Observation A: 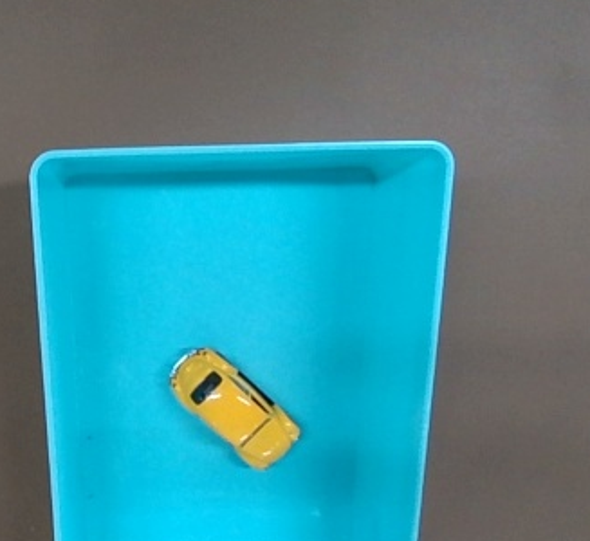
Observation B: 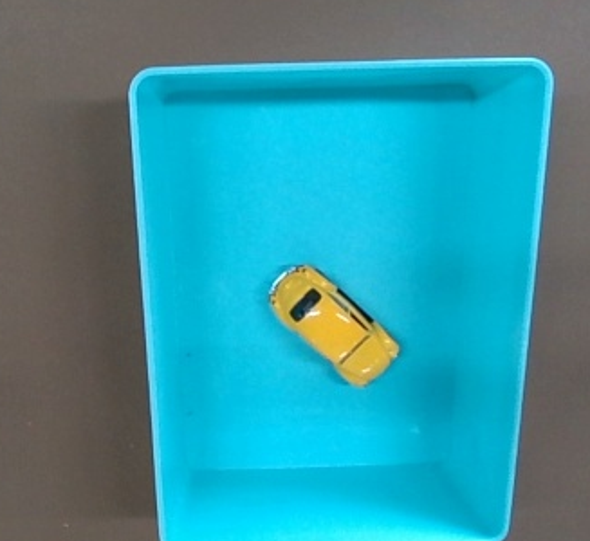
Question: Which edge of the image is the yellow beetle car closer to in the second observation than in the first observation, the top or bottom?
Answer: top

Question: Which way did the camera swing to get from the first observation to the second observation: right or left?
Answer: left

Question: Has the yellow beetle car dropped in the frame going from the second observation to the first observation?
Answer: yes

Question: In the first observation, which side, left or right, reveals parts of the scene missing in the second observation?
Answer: right

